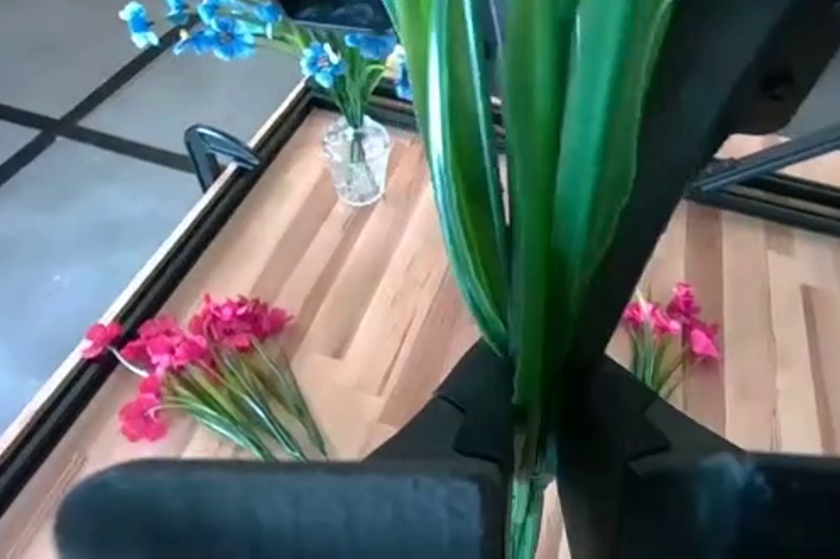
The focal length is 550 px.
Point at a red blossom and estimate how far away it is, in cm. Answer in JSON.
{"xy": [100, 336], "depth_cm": 46.1}
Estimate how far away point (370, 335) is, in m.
0.526
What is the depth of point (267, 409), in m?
0.463
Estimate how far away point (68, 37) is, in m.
2.209
